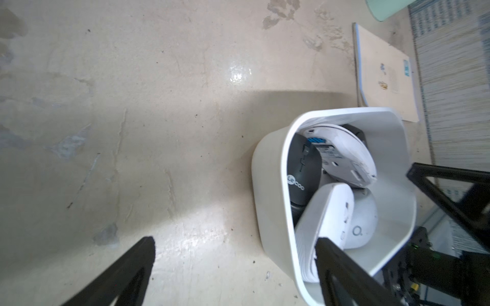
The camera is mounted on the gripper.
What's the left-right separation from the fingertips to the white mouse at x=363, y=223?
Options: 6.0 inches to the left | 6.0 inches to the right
6.0 inches to the right
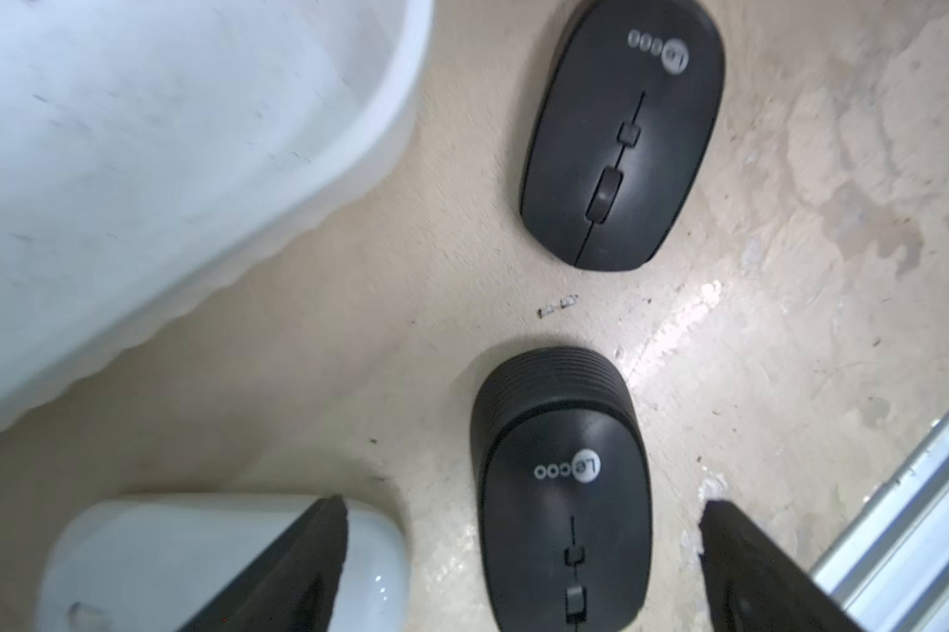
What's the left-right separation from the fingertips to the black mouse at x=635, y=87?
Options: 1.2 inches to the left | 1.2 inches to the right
1.2 inches to the right
